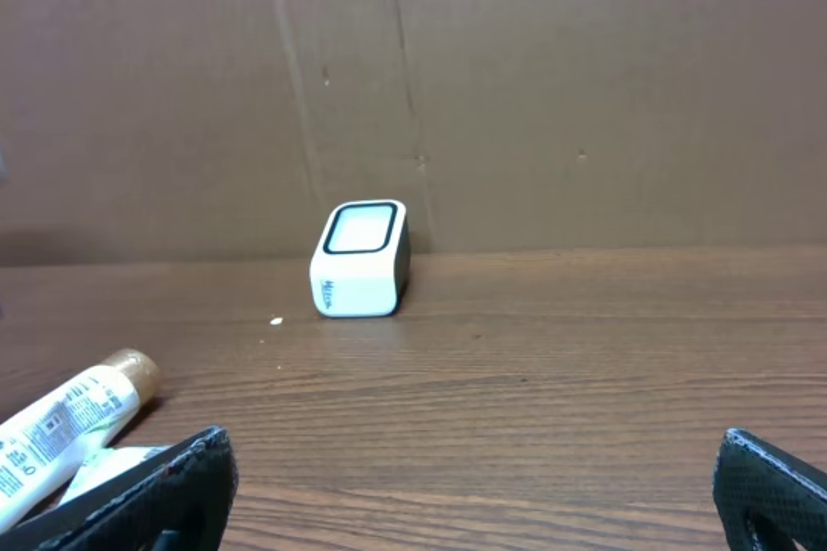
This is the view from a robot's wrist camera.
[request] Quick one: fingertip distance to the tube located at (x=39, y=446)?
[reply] About 14.9 in
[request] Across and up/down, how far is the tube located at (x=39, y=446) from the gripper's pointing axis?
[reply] Left by 11.4 in; down by 6.7 in
